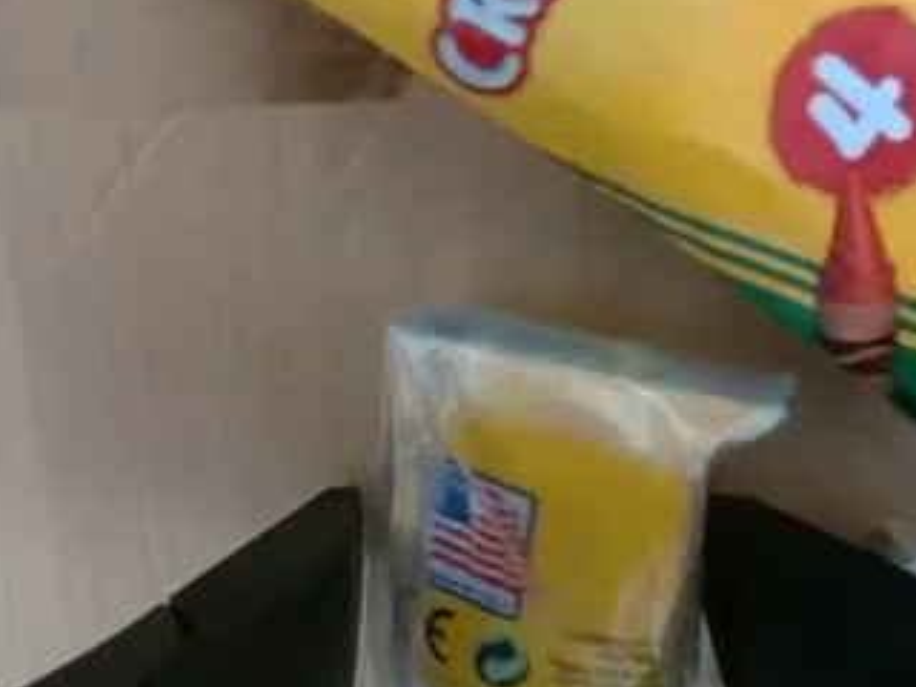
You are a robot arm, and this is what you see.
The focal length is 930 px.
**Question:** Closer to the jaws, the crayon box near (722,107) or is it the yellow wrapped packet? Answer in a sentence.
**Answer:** Among the crayon box and the yellow wrapped packet, the end effector's fingertips are closer to the yellow wrapped packet.

